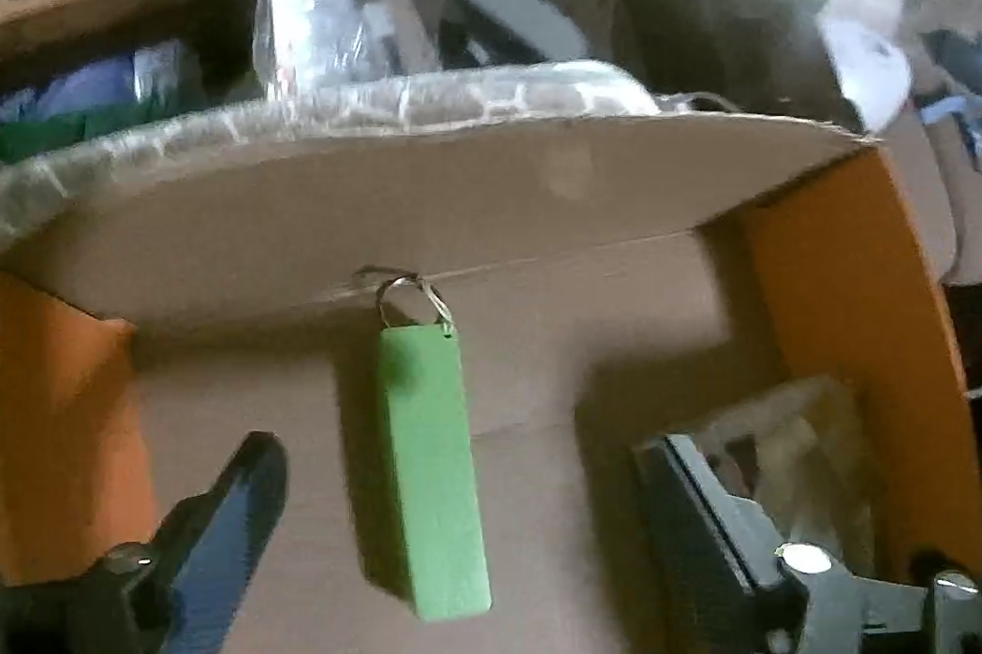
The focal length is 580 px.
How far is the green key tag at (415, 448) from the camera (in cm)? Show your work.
Real span ≈ 2.7 cm
Edge pixels: (386, 452), (470, 442)
Span in the image = √((470 - 386)² + (452 - 442)²) = 85 px
Depth = focal length · real span / span in the image = 580 · 2.7 / 85 = 18.4 cm
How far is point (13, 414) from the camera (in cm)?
9.4
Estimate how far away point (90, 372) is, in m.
0.141
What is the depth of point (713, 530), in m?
0.083
